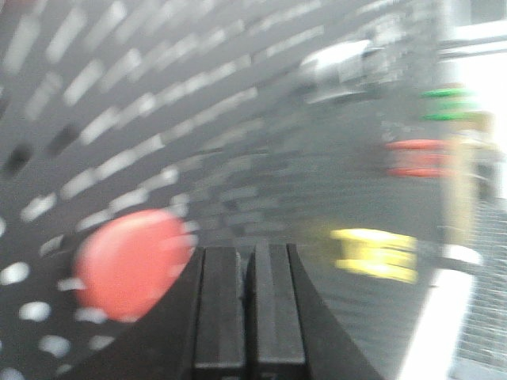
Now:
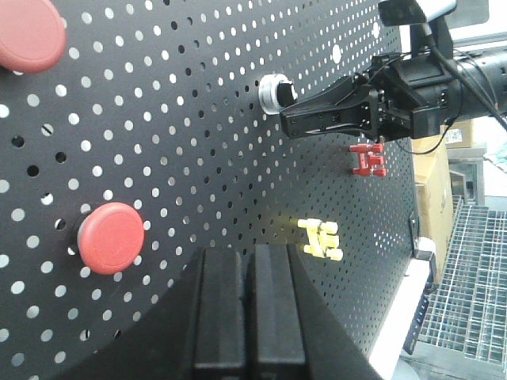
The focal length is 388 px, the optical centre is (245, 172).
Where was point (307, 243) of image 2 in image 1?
[340, 257]
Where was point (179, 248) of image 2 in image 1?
hidden
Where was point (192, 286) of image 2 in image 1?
on the gripper
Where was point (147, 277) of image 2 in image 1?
hidden
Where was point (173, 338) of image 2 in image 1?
on the gripper
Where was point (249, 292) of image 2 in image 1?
on the gripper
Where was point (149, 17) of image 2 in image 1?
out of view
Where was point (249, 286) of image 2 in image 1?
on the gripper
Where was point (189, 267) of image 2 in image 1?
on the gripper
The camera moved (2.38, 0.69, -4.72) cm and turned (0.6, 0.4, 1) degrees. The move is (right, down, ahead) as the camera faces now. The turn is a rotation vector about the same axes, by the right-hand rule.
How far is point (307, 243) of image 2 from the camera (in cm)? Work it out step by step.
Same point in image 1: (340, 257)
Lens distortion: small
Without the rotation = (340, 257) rotated by (-0.6, -0.4, -1) degrees = (339, 259)
Disparity in x = 339 - 307 = 32 px
Pixels from centre = 339 - 245 = 94 px
Depth = (focal length × move right - pixels from centre × move ahead) / disparity = (388 × 2.38 - 94 × (-4.72)) / 32 = (923.44 - (-443.68)) / 32 = 1367.12 / 32 = 42.7 cm
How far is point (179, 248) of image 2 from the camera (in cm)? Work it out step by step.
Same point in image 1: hidden, so can't triangulate
Depth ≈ 28.1 cm
